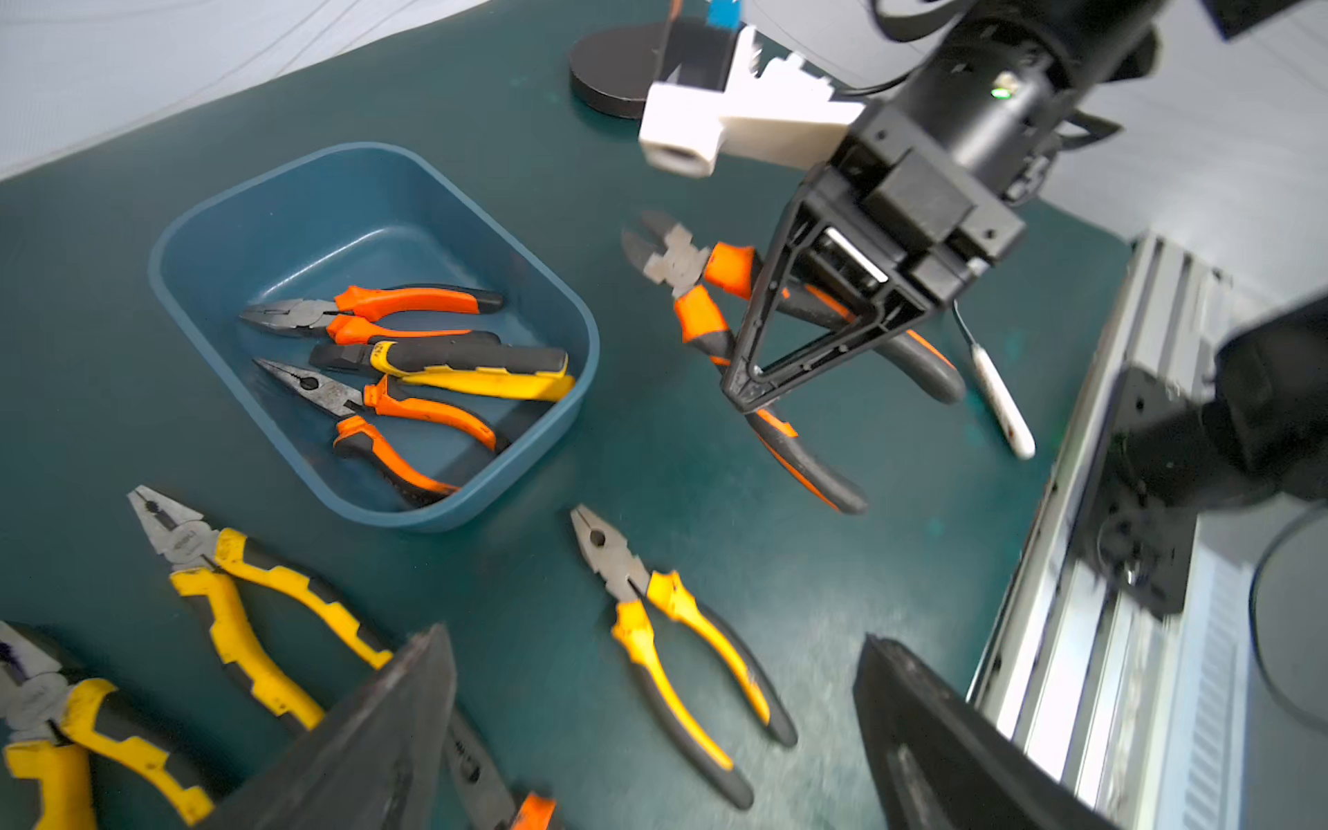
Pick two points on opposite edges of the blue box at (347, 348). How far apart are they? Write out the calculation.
Real size ≈ 16.7 cm
Endpoints: (259, 425), (494, 222)
Size in pixels = sqrt((494 - 259)^2 + (425 - 222)^2) = 311 px
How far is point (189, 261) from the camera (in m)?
0.274
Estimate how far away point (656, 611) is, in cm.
27.2
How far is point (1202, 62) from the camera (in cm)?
42.4
